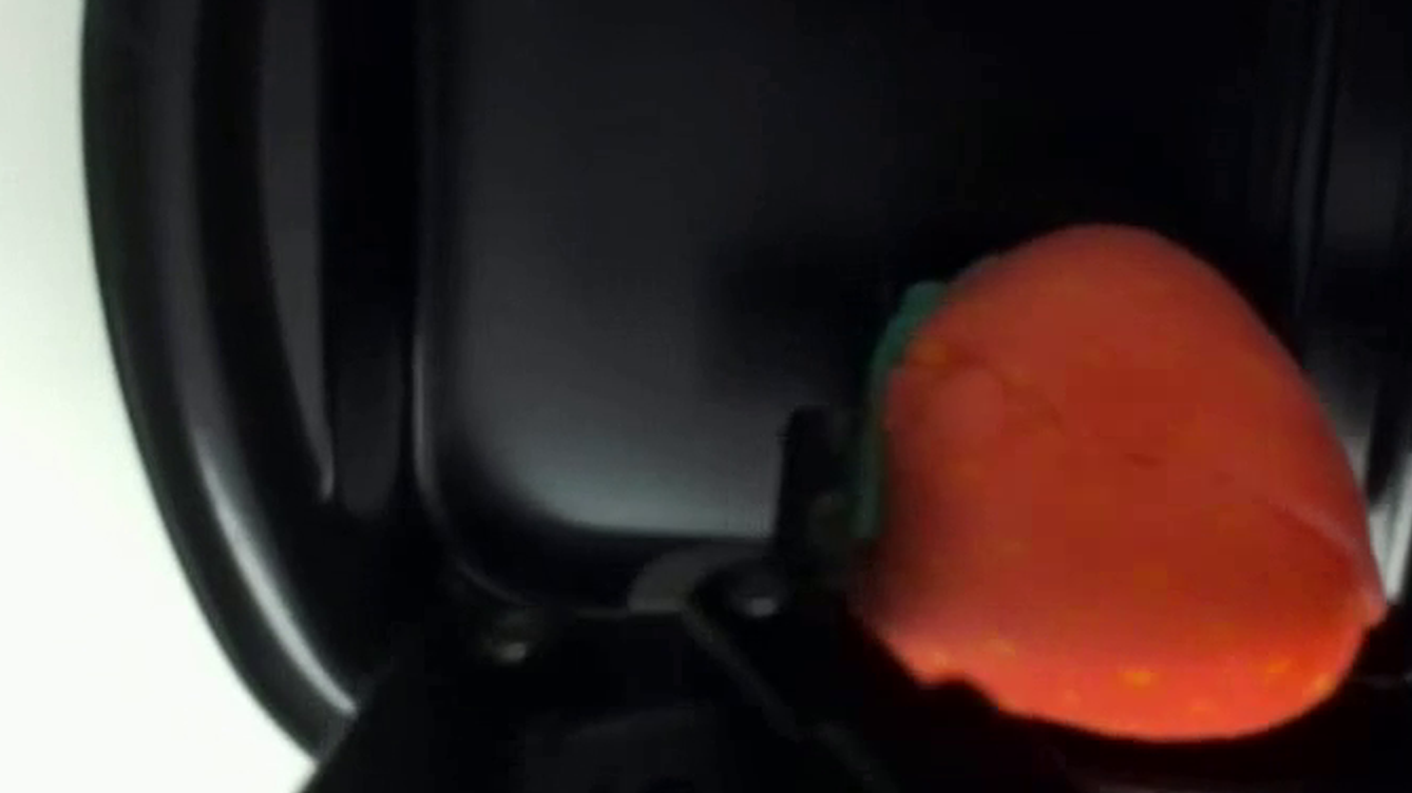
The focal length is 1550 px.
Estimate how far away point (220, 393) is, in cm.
17.1
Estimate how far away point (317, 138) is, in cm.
17.4
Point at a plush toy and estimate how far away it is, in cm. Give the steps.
Location: (1111, 513)
Opposite edges: (1119, 228), (1119, 735)
Span in pixels = 735 - 228 = 507 px
Physical span ~ 5.4 cm
Distance from the camera = focal length * physical span / span in pixels = 1550 * 5.4 / 507 = 16.5 cm
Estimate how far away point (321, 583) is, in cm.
17.9
